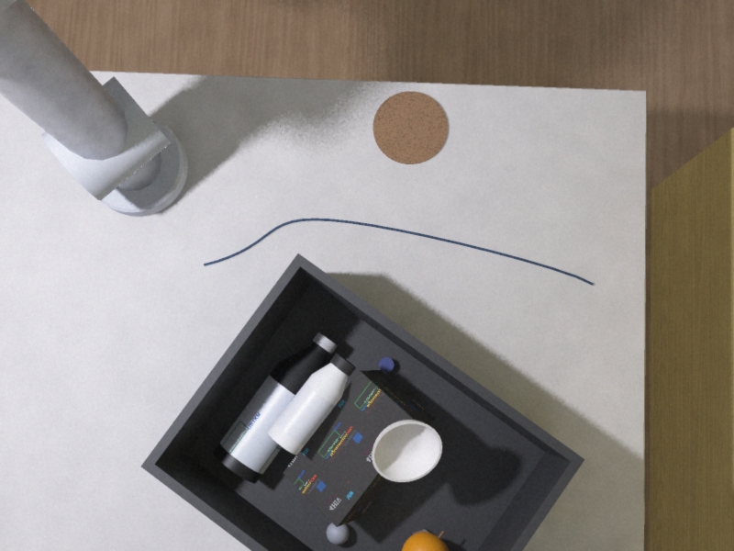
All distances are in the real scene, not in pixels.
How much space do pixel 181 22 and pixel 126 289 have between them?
906 mm

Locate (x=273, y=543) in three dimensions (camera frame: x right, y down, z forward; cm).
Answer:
(-10.9, 31.3, 108.0)

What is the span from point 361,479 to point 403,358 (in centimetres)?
18.7

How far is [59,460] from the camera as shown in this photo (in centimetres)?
121.3

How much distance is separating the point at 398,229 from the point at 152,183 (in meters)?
0.33

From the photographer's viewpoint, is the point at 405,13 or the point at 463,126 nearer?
the point at 463,126

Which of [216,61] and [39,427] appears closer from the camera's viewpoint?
[39,427]

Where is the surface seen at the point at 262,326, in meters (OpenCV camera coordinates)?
(-0.124, 0.061, 1.104)

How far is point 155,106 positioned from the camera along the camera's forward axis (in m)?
1.27

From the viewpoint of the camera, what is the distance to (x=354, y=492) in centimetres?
110.3

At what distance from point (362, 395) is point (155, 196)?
1.268 feet

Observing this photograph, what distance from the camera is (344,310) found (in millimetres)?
1228

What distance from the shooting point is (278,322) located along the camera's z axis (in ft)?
3.92

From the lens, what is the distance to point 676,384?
1673 millimetres

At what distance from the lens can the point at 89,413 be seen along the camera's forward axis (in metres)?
1.22

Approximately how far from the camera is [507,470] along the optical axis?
1198 millimetres

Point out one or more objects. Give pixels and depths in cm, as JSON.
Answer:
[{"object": "bowl", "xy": [406, 451], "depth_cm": 108.6}, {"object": "ball", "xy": [338, 534], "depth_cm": 116.4}, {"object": "coaster", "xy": [410, 128], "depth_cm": 125.7}]

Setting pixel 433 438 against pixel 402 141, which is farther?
pixel 402 141
